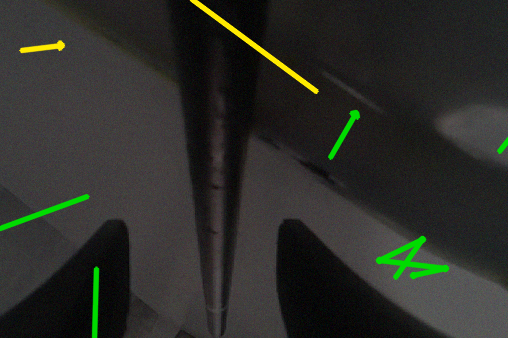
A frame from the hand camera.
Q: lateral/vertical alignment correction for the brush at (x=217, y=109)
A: 0.002m to the right and 0.045m up
